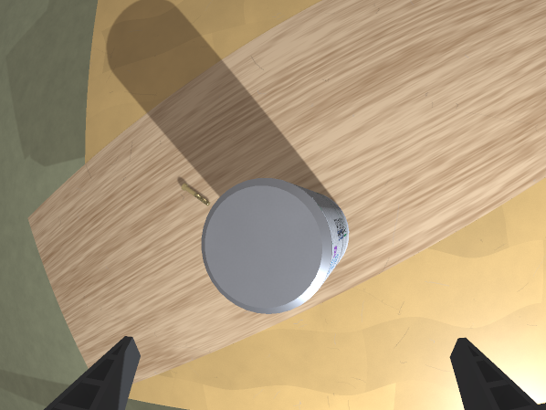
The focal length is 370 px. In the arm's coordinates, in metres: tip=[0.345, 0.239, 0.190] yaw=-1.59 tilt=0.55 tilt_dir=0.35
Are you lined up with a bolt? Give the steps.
Bolt: pixel (194, 194)
Going straight down, the gripper lands at: (344, 268)
Error right in the image ~ -0.127 m
Error up in the image ~ 0.059 m
Image right, in the arm's axes = (cos(yaw), sin(yaw)) = (cos(-1.59), sin(-1.59)) = (-0.019, -1.000)
Image up, in the arm's axes = (-sin(yaw), cos(yaw)) = (1.000, -0.019)
Move = error right * image right + error up * image up = -0.127 * (-0.019, -1.000) + 0.059 * (1.000, -0.019) = (0.061, 0.126) m
Goal = tip + move = (0.345, 0.239) + (0.061, 0.126) = (0.406, 0.365) m
Distance to move = sqrt(0.061**2 + 0.126**2) = 0.140 m
Lined up (within 0.02 m)? 0.140 >= 0.02, so no
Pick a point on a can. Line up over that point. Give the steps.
Can: pixel (272, 244)
Going straight down, the gripper lands at: (344, 268)
Error right in the image ~ -0.025 m
Error up in the image ~ 0.029 m
Image right, in the arm's axes = (cos(yaw), sin(yaw)) = (cos(-1.59), sin(-1.59)) = (-0.019, -1.000)
Image up, in the arm's axes = (-sin(yaw), cos(yaw)) = (1.000, -0.019)
Move = error right * image right + error up * image up = -0.025 * (-0.019, -1.000) + 0.029 * (1.000, -0.019) = (0.029, 0.024) m
Goal = tip + move = (0.345, 0.239) + (0.029, 0.024) = (0.374, 0.263) m
Distance to move = sqrt(0.029**2 + 0.024**2) = 0.038 m
Lined up already (within 0.02 m)? 0.038 >= 0.02, so no
